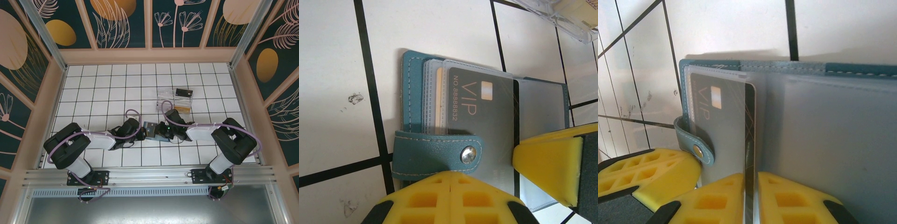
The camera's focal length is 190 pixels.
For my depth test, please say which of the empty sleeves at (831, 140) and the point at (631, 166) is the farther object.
the point at (631, 166)

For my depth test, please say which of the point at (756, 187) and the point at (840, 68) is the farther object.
the point at (756, 187)

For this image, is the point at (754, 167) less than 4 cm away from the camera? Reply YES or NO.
NO

